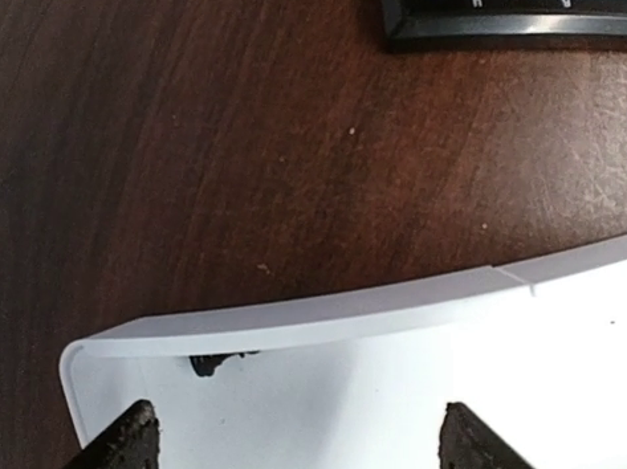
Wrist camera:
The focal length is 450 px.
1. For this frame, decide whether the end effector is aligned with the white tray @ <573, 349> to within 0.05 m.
No.
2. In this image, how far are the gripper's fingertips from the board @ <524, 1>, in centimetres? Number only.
14.0
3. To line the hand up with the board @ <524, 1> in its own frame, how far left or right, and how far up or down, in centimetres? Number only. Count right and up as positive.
[7.2, 9.4]
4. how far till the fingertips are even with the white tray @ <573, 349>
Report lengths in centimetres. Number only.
3.1
